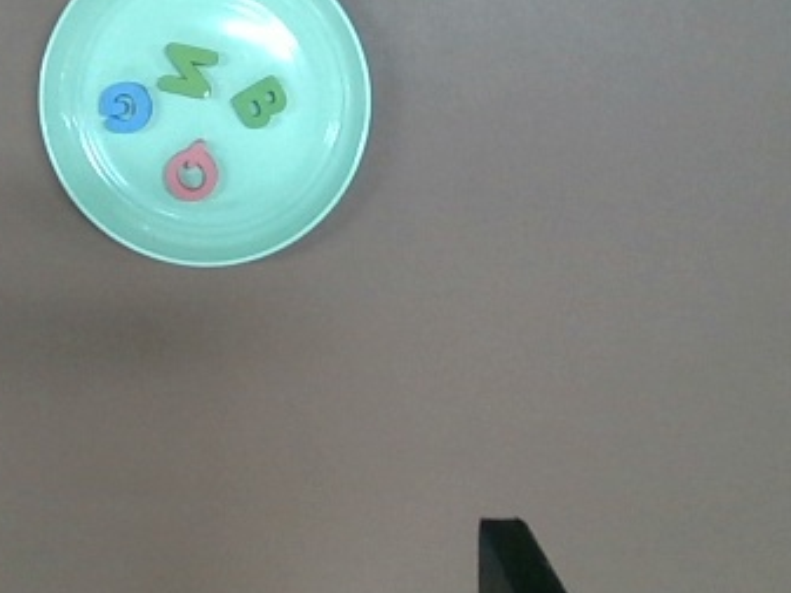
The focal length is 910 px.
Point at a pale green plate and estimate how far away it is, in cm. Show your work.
Location: (205, 76)
Opposite edges: (41, 100), (369, 100)
Size in the image = 369 - 41 = 328 px
True size ≈ 19.9 cm
Distance from the camera = focal length * true size / size in the image = 910 * 19.9 / 328 = 55.2 cm
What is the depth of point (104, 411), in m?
0.601
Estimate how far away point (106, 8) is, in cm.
55.1
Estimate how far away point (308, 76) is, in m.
0.560
